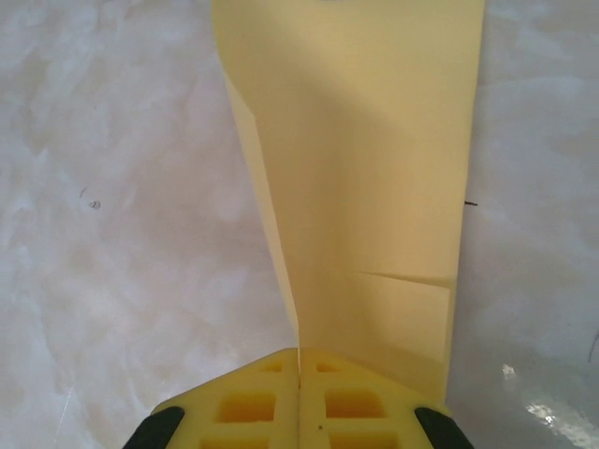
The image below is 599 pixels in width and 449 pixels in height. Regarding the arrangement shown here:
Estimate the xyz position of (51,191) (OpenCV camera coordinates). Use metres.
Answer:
(-0.103, -0.015, 0.151)

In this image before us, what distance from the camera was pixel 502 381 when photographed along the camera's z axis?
0.09 m

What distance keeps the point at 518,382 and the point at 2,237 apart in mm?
192

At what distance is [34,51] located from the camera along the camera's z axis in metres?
0.18

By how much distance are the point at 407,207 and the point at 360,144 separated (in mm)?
23

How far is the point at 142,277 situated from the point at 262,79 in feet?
0.26

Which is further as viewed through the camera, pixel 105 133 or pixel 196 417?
pixel 105 133

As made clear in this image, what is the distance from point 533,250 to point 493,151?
0.03 m

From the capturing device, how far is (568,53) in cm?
10.2

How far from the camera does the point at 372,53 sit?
0.11m

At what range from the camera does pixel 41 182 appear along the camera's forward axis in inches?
6.07

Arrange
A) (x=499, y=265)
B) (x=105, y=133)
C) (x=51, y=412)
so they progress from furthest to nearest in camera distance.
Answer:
(x=105, y=133)
(x=51, y=412)
(x=499, y=265)

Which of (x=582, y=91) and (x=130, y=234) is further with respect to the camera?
(x=130, y=234)

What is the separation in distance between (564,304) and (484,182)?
36 millimetres

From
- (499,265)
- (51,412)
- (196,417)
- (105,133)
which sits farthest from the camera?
(105,133)

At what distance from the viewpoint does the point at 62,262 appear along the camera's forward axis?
0.457 feet

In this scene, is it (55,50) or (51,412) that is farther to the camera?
(55,50)

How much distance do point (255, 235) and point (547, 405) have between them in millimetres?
87

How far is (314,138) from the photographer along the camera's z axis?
0.376ft

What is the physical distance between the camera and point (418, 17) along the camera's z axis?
111 millimetres

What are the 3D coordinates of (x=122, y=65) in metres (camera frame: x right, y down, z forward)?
(-0.077, -0.070, 0.158)

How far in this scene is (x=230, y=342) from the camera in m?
0.11

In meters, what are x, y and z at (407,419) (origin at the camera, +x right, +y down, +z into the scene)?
(0.018, 0.032, 0.061)
